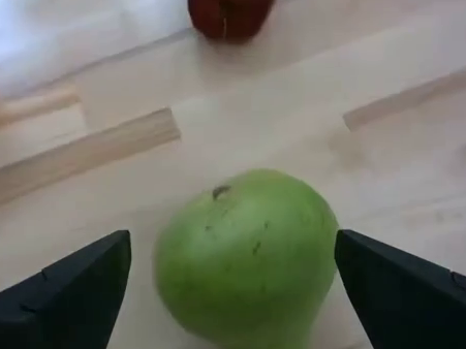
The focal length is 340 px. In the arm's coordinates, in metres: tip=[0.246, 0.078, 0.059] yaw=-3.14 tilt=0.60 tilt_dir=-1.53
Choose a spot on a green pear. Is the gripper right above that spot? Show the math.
Green pear: at (248, 262)
Spot straight below the gripper: (233, 244)
Gap right in the image ≈ 0.006 m
Gap up in the image ≈ -0.007 m
Image right, in the arm's axes = (cos(yaw), sin(yaw)) = (cos(-3.14), sin(-3.14)) = (-1.000, -0.002)
Image up, in the arm's axes = (-sin(yaw), cos(yaw)) = (0.002, -1.000)
Move = gap right · image right + gap up · image up = 0.006 · (-1.000, -0.002) + (-0.007) · (0.002, -1.000) = (-0.006, 0.007) m
New position = tip + move = (0.246, 0.078) + (-0.006, 0.007) = (0.240, 0.085) m
Length of the move = √((-0.006)² + 0.007²) = 0.009 m
Lined up (within 0.02 m)? 0.009 < 0.02, so yes
